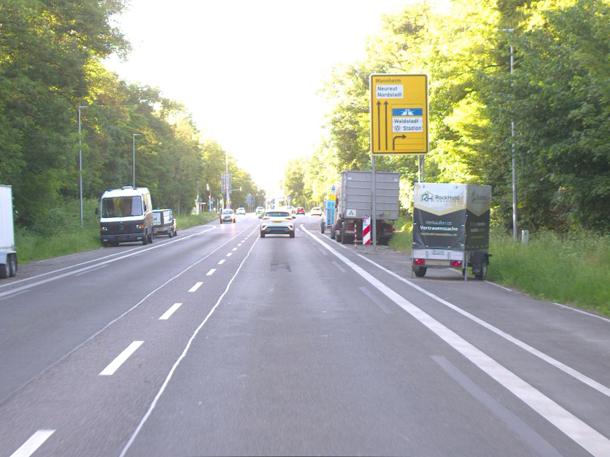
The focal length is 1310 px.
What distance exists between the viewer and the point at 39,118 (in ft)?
205

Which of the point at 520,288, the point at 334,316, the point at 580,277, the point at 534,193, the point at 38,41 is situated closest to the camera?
the point at 334,316

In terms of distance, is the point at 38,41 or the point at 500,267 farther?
the point at 38,41

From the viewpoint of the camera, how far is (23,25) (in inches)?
2349

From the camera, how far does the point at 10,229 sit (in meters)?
31.5

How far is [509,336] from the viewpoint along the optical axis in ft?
53.4

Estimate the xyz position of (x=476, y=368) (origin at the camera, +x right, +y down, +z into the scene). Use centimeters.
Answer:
(167, 136, 1280)

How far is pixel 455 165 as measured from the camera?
7065cm

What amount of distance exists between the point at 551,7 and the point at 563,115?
37.0 ft

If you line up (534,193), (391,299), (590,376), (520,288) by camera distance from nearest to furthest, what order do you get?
1. (590,376)
2. (391,299)
3. (520,288)
4. (534,193)

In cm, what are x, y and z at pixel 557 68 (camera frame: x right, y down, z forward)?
(835, -524, 4317)

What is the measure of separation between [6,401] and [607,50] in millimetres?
33907

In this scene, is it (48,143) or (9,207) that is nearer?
(9,207)

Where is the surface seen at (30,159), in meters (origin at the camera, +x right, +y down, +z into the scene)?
(-12.15, -3.03, 57.61)

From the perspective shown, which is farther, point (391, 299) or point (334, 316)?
point (391, 299)

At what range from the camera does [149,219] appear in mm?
60246

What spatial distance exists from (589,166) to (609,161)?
5.76 m

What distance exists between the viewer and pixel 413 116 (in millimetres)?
47069

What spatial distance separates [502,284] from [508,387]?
672 inches

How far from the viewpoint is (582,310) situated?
20.6 meters

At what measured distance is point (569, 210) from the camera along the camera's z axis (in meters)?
49.6

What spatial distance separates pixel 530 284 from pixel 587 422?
663 inches

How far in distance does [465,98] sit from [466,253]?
101 feet
